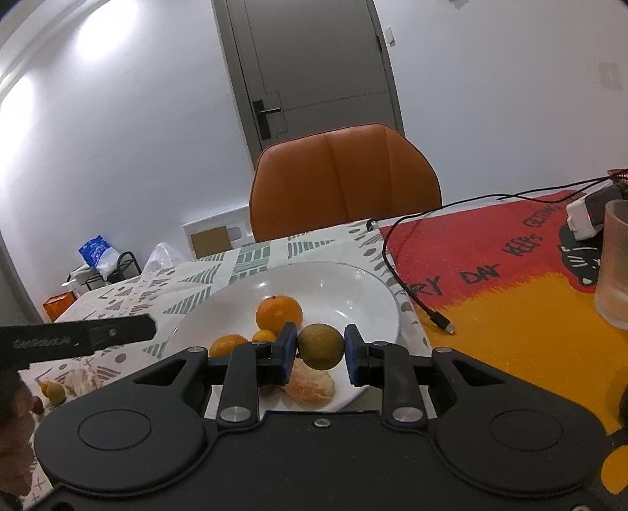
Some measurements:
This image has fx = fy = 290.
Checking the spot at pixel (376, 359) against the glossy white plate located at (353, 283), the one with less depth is the spot at pixel (376, 359).
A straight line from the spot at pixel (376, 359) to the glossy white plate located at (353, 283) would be 17.8 centimeters long.
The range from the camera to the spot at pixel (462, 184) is 108.5 centimeters.
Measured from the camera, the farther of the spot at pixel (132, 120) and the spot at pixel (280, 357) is the spot at pixel (132, 120).
